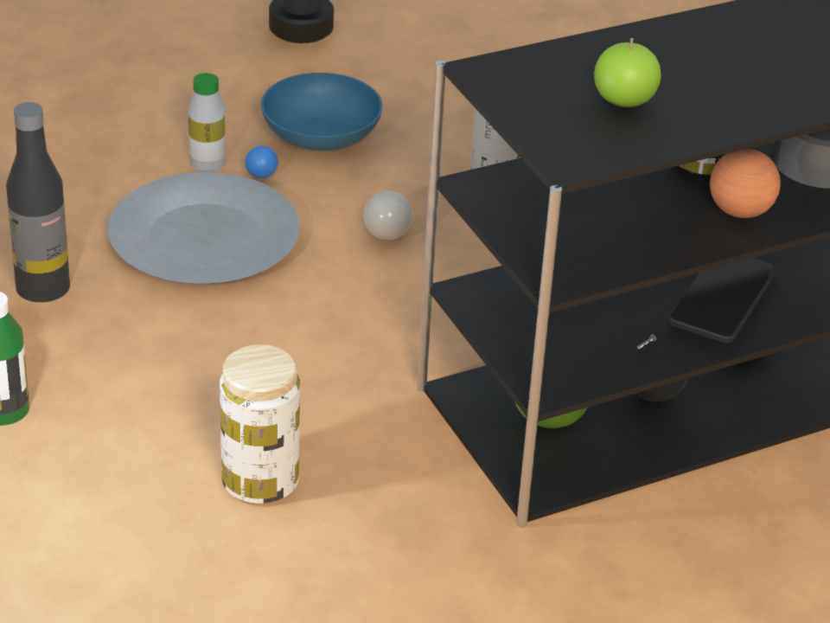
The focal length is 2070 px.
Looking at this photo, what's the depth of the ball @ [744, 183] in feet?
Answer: 6.4 feet
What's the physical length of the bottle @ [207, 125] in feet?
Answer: 0.4 feet
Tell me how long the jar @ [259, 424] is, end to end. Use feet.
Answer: 0.5 feet
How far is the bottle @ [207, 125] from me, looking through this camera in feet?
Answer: 8.0 feet
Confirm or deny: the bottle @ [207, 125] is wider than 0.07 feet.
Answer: yes
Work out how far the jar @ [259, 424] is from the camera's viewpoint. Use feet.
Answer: 6.5 feet
